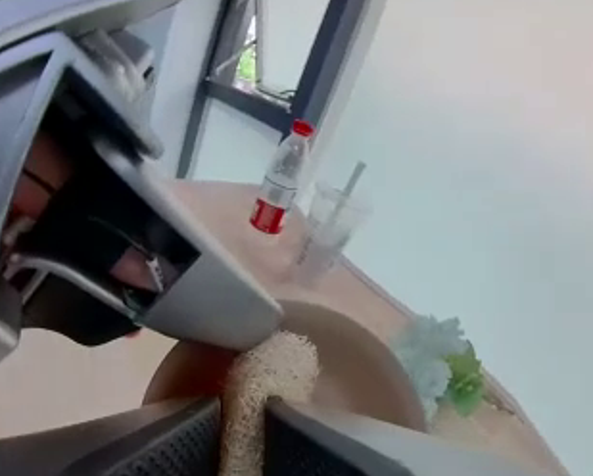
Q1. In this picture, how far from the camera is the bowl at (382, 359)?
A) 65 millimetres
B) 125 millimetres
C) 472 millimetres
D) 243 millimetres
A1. B)

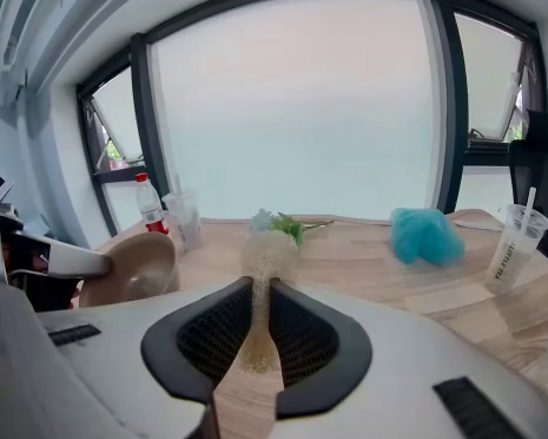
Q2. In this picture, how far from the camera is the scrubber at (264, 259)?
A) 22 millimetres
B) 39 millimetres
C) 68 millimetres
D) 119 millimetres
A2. D)

